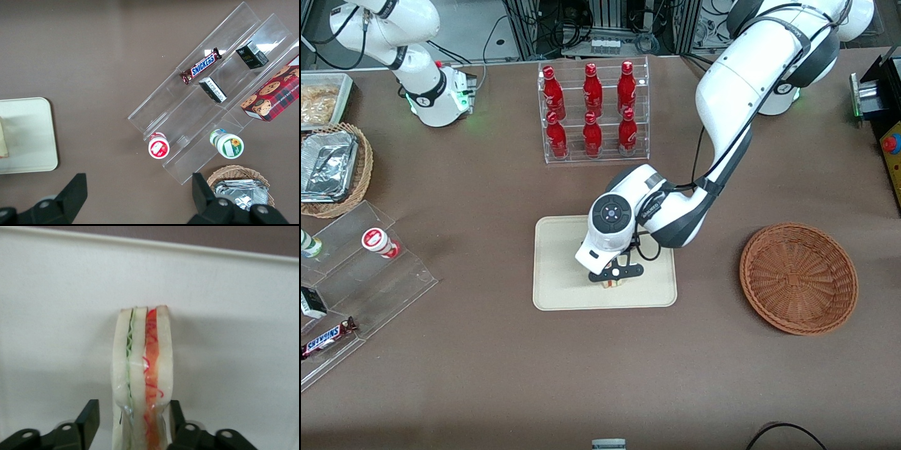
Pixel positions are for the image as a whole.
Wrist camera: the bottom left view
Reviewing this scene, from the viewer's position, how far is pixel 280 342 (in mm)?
203

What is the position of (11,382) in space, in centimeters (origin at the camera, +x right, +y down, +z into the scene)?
(-15.1, 4.9, 21.4)

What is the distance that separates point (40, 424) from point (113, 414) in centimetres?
11.4

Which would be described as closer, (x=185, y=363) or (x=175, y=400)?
(x=175, y=400)

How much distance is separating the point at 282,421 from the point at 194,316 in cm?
16.5

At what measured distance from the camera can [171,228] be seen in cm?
17.8

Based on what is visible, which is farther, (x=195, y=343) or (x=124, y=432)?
(x=195, y=343)

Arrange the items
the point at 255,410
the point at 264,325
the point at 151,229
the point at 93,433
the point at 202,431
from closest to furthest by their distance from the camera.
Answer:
the point at 202,431, the point at 93,433, the point at 151,229, the point at 264,325, the point at 255,410

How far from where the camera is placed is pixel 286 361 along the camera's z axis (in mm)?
209

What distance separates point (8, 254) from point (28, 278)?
0.082ft

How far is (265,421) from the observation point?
22.7 centimetres

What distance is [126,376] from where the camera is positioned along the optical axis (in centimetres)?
13.8

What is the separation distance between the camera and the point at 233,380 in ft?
0.703

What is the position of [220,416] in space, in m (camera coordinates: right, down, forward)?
(0.082, 0.091, 0.226)

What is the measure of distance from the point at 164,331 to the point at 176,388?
8.7 cm

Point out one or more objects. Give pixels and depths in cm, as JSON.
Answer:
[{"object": "sandwich", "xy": [142, 388], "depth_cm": 13.8}]

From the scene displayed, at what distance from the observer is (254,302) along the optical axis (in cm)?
19.4

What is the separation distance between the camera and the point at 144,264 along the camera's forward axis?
0.185m
